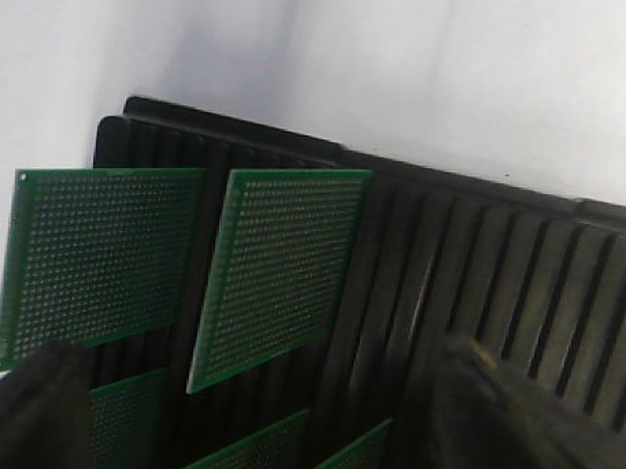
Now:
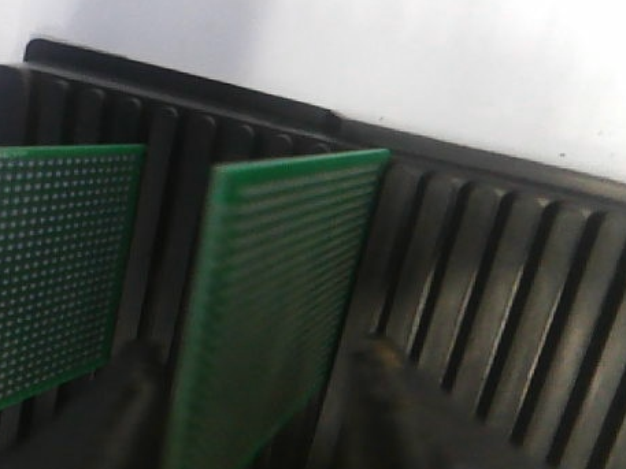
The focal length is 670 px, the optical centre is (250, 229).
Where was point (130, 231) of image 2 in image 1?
[196, 228]
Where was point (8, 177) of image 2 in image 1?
[122, 186]
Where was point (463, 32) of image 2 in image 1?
[434, 88]
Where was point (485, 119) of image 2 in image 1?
[451, 150]
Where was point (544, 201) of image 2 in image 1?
[478, 206]
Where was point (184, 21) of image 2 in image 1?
[236, 82]
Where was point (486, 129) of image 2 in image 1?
[452, 157]
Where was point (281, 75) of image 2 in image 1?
[304, 120]
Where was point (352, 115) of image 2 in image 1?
[353, 147]
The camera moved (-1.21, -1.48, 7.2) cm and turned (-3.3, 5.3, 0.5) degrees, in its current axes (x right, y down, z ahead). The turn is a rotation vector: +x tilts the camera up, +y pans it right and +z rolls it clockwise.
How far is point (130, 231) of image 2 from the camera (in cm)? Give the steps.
Same point in image 1: (196, 228)
Lens distortion: small
Without the rotation = (196, 228) rotated by (3.3, -5.3, -0.5) degrees = (133, 190)
Disparity in y = 190 − 231 = -41 px
Pixels from centre = 190 − 229 = -39 px
Depth = (focal length × move down − pixels from centre × move ahead) ÷ disparity = (670 × (-1.48) − (-39) × 7.2) ÷ (-41) = (-991.6 − (-280.8)) ÷ (-41) = -710.8 ÷ (-41) = 17.3 cm
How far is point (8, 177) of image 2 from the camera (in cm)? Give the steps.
Same point in image 1: (122, 186)
Lens distortion: small
Without the rotation = (122, 186) rotated by (3.3, -5.3, -0.5) degrees = (55, 147)
Disparity in x = 55 − 8 = 47 px
Pixels from centre = 55 − 250 = -195 px
Depth = (focal length × move right − pixels from centre × move ahead) ÷ disparity = (670 × (-1.21) − (-195) × 7.2) ÷ 47 = (-810.7 − (-1404)) ÷ 47 = 593.3 ÷ 47 = 12.6 cm
